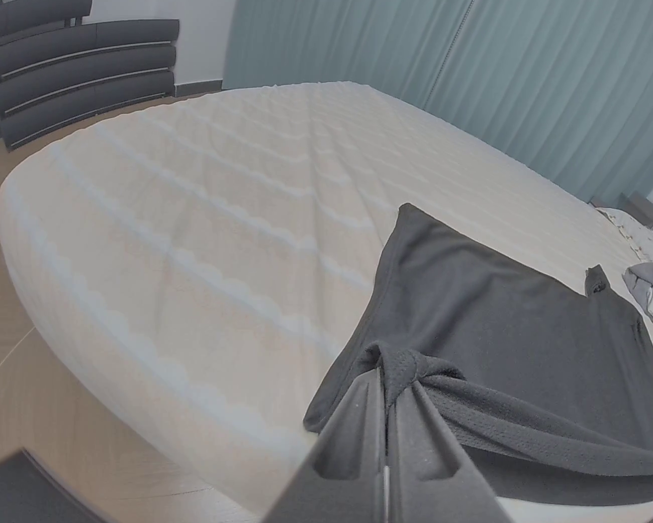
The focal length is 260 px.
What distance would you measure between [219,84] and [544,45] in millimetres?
2426

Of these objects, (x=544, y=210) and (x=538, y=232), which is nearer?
(x=538, y=232)

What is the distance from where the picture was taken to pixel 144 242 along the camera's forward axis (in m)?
0.217

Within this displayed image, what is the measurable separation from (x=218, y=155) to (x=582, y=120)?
186.8cm

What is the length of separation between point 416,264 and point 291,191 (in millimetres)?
175

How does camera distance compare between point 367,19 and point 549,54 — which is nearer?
point 549,54

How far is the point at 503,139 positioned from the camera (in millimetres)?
1246

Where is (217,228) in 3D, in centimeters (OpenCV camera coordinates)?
(-10.6, -3.0, 25.0)

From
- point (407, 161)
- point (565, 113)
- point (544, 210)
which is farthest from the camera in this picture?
point (565, 113)

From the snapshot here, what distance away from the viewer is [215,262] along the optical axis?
22.4 centimetres

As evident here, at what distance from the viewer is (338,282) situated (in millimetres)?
241

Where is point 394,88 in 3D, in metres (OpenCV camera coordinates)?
(0.384, -1.081, 1.392)

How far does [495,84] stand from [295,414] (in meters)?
1.745

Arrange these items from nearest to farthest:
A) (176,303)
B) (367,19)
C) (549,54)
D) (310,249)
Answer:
(176,303), (310,249), (549,54), (367,19)

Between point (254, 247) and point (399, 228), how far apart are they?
173 mm

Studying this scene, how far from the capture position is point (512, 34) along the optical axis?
2.866 feet

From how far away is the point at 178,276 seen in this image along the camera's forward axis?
20.6cm

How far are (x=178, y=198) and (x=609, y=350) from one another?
595 mm

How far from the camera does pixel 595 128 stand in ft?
2.992

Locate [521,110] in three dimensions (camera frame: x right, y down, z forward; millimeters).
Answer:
(1106, -891, 1104)

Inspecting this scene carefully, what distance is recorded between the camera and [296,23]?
140.5 centimetres

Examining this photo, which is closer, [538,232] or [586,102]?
[538,232]

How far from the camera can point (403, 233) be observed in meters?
0.302
